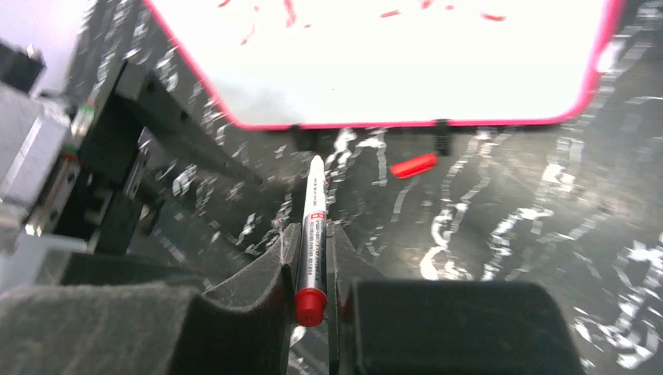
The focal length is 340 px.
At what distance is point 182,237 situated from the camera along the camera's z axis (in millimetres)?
478

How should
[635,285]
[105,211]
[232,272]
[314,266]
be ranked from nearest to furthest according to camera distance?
[314,266] < [105,211] < [635,285] < [232,272]

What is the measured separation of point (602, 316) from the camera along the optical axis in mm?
268

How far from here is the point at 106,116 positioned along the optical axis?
178 mm

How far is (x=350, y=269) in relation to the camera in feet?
0.297

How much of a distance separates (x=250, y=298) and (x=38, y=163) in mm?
105

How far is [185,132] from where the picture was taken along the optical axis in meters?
0.218

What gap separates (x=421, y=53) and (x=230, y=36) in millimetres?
171

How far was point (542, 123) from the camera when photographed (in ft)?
0.883

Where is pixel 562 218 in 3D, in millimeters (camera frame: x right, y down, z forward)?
(194, 23, 282)

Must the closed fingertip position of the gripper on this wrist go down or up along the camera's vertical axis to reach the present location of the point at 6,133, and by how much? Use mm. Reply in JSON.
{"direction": "up", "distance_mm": 37}

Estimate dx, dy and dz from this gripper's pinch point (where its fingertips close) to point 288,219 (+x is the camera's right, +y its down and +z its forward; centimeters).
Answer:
(-4.4, 1.6, 25.2)

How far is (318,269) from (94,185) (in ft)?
0.539

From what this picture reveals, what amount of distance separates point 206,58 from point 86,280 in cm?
24.7

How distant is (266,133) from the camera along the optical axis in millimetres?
419

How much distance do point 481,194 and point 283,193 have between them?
217mm

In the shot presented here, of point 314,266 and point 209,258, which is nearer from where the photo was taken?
point 314,266

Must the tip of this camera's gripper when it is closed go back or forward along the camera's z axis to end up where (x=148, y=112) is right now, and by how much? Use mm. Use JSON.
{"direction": "forward", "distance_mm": 40}

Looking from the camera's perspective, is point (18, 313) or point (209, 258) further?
point (209, 258)

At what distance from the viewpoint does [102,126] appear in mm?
177

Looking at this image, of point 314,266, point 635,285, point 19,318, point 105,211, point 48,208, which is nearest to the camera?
point 19,318

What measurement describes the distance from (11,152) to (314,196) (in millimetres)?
112

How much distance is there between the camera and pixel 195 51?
0.336 meters

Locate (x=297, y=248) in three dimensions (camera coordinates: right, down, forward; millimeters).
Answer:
(-12, 20, 118)

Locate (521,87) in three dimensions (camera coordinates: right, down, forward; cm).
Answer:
(14.2, -7.8, 25.2)

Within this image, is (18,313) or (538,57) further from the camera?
(538,57)

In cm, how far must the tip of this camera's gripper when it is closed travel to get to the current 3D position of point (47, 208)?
13.1
